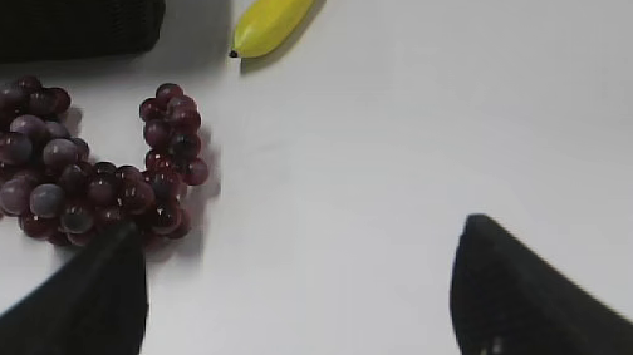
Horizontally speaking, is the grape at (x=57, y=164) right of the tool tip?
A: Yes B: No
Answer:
B
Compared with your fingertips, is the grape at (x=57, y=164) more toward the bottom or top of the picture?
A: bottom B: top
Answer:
B
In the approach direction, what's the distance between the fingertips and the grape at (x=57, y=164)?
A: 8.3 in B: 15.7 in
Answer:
A
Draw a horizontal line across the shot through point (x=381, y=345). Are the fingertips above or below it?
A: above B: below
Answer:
A
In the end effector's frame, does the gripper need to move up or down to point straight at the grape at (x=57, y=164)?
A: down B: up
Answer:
A
